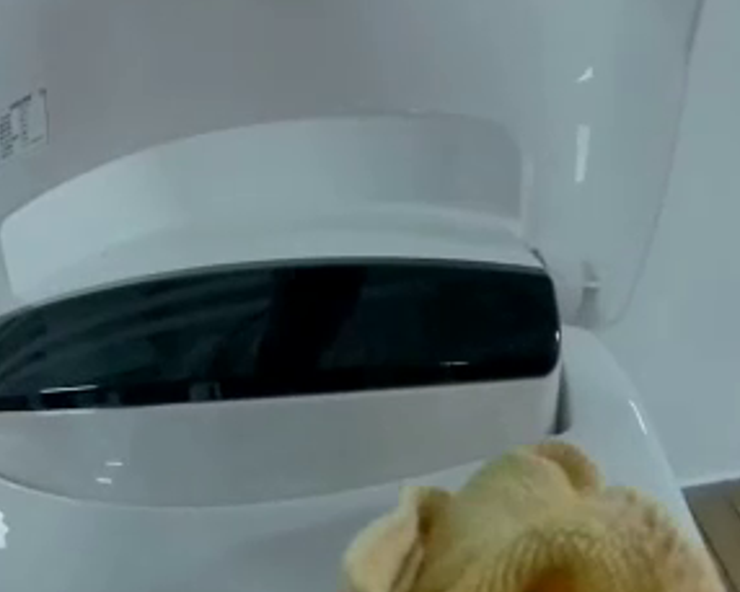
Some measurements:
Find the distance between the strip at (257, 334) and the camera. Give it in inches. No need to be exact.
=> 5 in
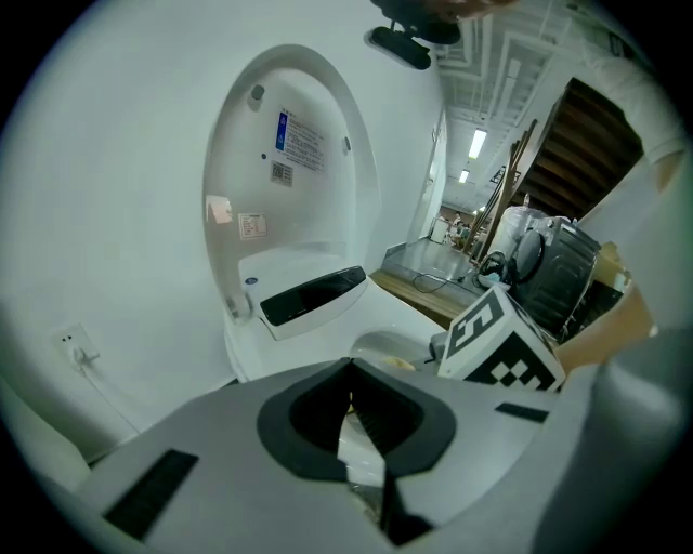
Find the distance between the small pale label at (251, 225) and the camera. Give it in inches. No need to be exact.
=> 9 in
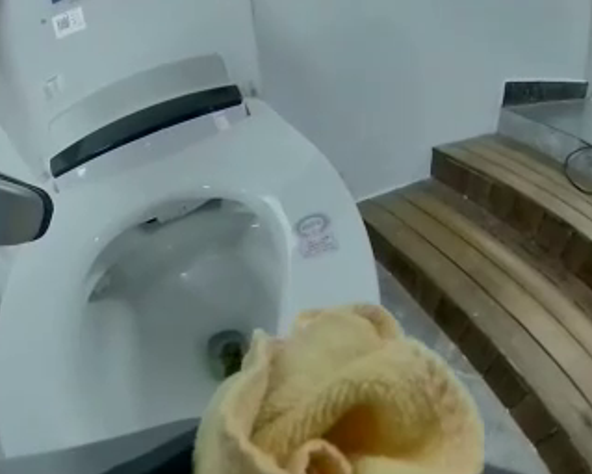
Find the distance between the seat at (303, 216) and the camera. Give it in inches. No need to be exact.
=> 9 in
